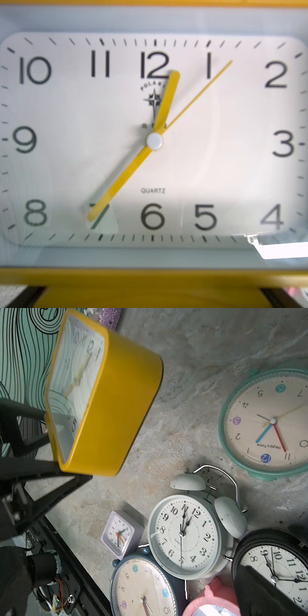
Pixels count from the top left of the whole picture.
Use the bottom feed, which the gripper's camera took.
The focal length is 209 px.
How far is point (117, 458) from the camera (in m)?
0.162
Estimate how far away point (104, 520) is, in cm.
41.7
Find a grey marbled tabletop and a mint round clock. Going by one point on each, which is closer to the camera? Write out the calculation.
Grey marbled tabletop: pixel (243, 323), depth ≈ 32.3 cm
Mint round clock: pixel (281, 423), depth ≈ 24.8 cm
Depths: 24.8 < 32.3
Closer to the camera: mint round clock
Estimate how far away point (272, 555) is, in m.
0.227
